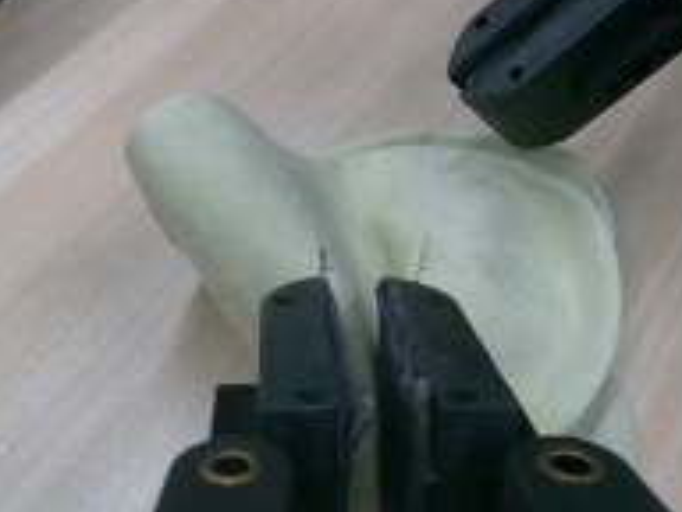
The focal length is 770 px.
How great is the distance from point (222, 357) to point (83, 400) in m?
0.030

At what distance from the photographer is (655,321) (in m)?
0.176

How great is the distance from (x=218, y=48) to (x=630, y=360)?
0.135 metres

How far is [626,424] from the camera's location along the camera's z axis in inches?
6.23

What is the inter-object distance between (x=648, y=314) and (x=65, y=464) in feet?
0.426

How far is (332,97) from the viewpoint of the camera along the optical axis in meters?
0.210

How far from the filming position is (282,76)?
21.3 cm

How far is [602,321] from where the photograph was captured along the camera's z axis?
129 millimetres

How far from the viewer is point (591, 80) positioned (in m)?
0.145

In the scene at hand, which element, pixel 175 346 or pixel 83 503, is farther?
pixel 175 346

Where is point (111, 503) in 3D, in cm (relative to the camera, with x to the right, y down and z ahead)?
(-4.4, 4.8, 14.4)

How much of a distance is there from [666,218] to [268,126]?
0.102 metres

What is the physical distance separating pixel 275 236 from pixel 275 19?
0.128m

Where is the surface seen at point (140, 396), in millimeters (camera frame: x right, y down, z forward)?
(-42, 29, 157)

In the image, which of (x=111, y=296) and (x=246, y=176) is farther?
(x=111, y=296)

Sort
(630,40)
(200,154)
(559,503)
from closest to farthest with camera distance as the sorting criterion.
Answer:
(559,503) → (200,154) → (630,40)

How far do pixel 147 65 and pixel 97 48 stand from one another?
1.6 centimetres

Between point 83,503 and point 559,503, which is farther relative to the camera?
point 83,503

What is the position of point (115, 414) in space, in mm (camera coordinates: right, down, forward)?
(-46, 32, 155)

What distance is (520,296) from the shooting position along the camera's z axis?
0.133m

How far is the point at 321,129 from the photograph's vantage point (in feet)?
0.663

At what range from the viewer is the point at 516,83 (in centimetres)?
14.6

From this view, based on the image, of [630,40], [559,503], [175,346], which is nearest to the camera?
[559,503]
